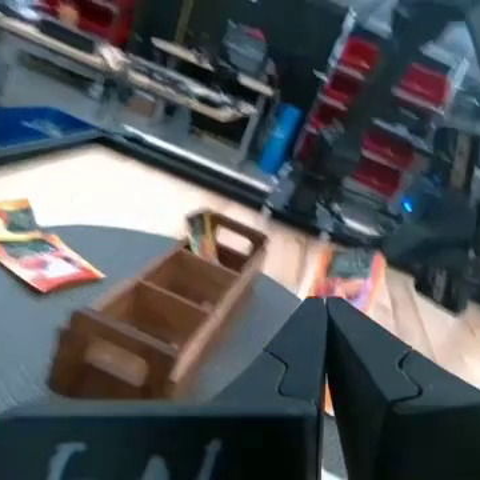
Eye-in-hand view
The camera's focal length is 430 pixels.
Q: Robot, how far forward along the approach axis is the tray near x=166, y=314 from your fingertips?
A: Approximately 20.2 cm
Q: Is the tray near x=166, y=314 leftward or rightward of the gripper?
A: Left
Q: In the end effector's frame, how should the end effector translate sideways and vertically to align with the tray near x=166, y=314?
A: 10.6 cm left, 11.2 cm down
